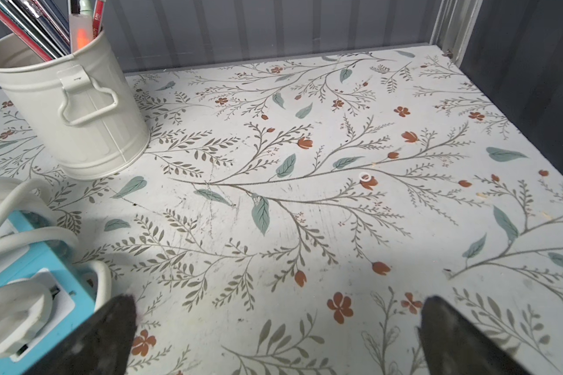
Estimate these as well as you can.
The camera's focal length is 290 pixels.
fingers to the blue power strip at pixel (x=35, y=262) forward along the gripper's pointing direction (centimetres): 6.4
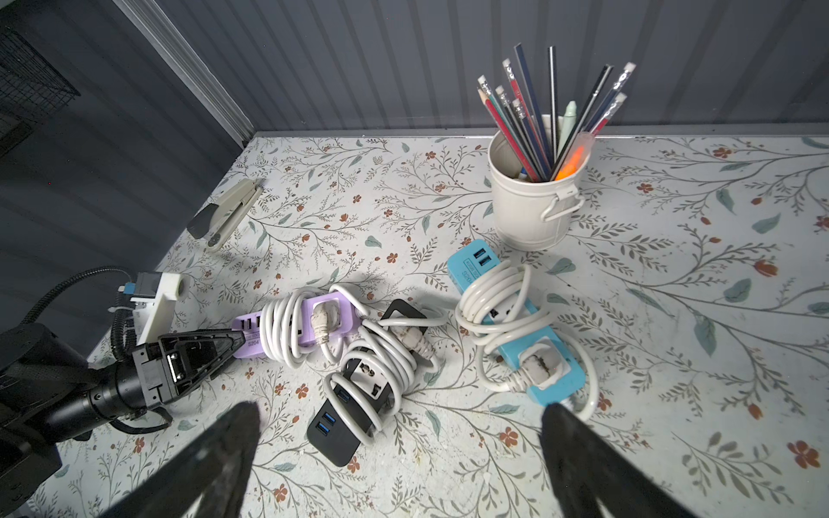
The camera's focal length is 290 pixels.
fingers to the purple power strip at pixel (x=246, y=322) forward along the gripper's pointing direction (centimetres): 23.1
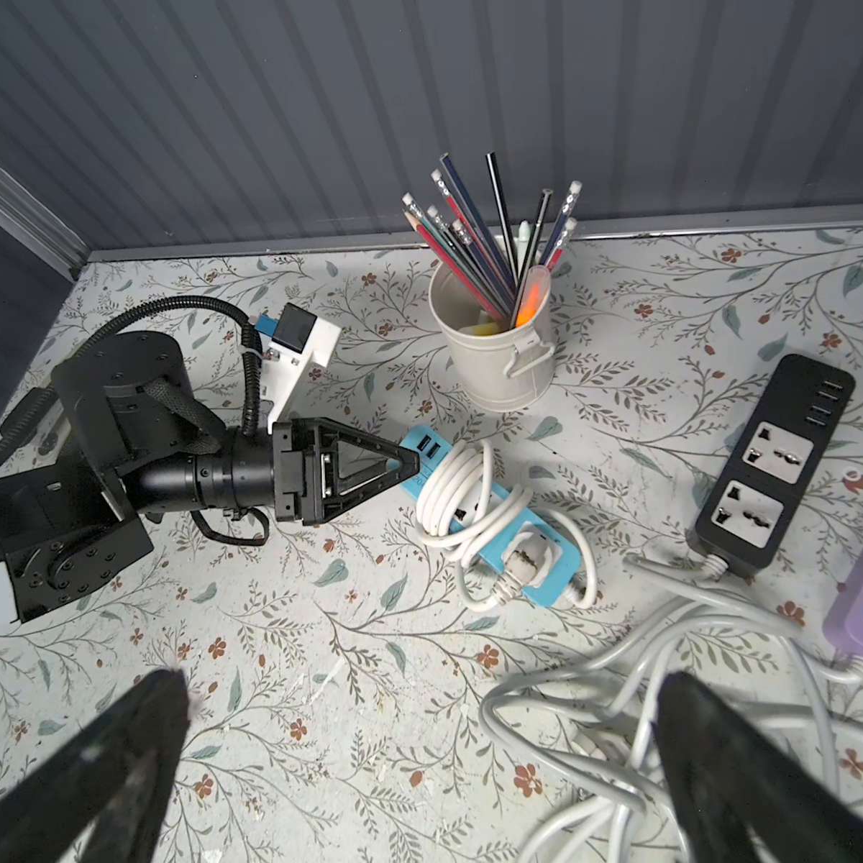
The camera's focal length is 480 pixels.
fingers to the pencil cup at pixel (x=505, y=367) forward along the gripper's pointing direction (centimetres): 29.5
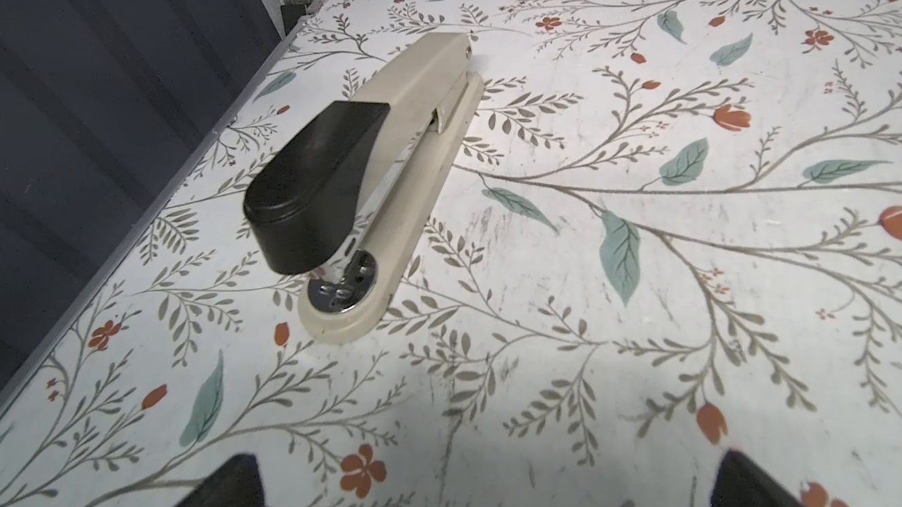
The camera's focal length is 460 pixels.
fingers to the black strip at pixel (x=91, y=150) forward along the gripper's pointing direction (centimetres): 20.9
